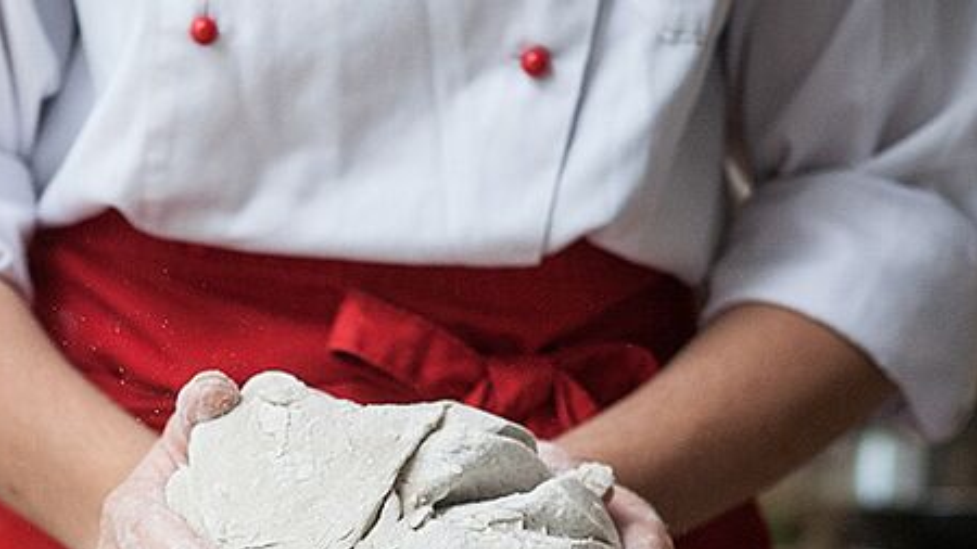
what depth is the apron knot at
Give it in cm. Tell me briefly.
The apron knot lies at roughly 156 centimetres from the camera.
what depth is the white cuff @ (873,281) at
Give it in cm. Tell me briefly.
The white cuff @ (873,281) lies at roughly 164 centimetres from the camera.
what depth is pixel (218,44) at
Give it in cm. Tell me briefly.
Pixel (218,44) lies at roughly 153 centimetres from the camera.
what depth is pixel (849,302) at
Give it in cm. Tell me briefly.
Pixel (849,302) lies at roughly 164 centimetres from the camera.
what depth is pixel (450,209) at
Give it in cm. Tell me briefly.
Pixel (450,209) lies at roughly 153 centimetres from the camera.
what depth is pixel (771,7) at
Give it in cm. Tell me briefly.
Pixel (771,7) lies at roughly 167 centimetres from the camera.
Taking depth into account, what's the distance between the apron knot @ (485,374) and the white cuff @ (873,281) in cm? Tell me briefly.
The white cuff @ (873,281) lies at a distance from the apron knot @ (485,374) of about 22 centimetres.
